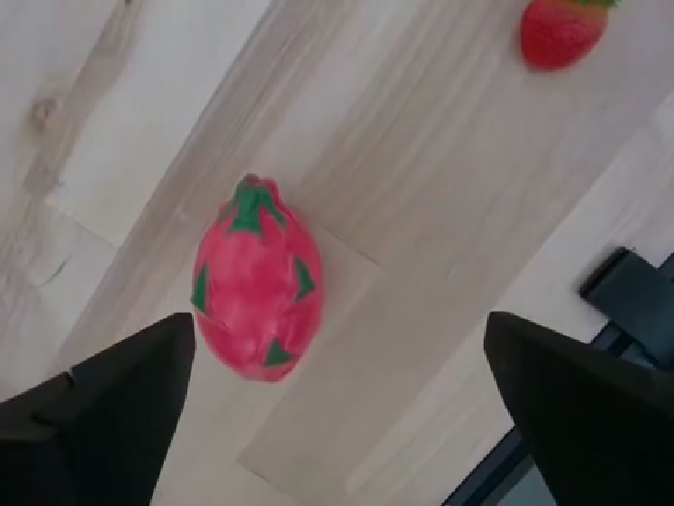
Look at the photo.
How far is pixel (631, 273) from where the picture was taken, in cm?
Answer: 18.6 cm
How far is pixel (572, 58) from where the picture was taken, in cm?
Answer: 16.4 cm
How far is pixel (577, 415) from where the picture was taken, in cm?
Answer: 7.9 cm
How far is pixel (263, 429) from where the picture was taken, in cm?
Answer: 20.4 cm
